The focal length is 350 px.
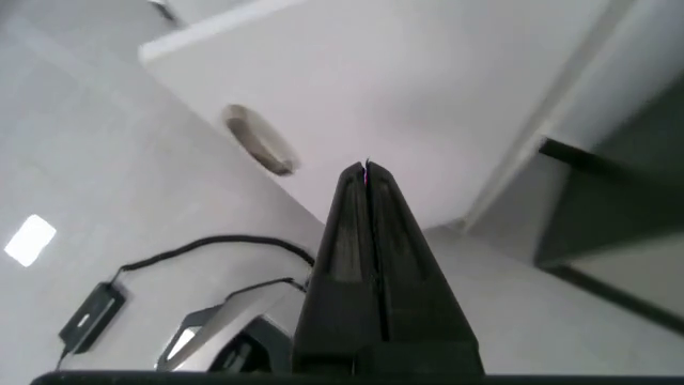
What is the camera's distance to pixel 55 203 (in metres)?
1.341

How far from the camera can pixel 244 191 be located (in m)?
1.183

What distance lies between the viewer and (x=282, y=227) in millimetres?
1120

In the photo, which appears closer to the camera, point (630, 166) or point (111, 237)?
point (630, 166)

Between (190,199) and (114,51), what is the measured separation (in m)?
0.816

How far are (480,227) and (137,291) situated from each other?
44.01 inches

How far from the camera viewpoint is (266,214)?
1.144 meters

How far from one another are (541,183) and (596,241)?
15.33 inches

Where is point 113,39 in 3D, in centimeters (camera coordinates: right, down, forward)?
(-98.1, -65.2, 151.5)

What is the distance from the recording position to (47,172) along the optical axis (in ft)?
4.564

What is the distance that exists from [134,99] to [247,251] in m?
0.818

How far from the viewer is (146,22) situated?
1500mm

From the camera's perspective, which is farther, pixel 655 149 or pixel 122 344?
pixel 122 344

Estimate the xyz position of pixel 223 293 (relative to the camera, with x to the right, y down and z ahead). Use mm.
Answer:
(-361, 331, 1095)

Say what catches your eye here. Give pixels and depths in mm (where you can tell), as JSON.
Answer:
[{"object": "floor", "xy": [64, 128], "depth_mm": 1435}, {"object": "handle", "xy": [259, 139]}, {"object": "cable", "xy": [217, 240]}]

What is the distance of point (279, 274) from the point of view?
1.074m

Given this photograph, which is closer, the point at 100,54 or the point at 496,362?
the point at 496,362

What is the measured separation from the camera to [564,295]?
2.939 ft
